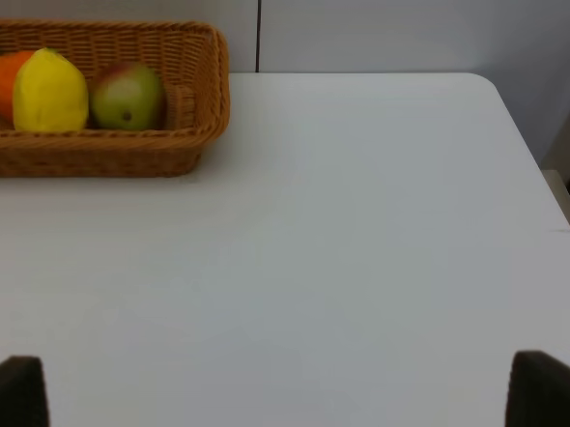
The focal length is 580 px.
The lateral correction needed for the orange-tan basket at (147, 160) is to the left.
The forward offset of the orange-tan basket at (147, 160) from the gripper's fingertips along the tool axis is 41.8 centimetres.
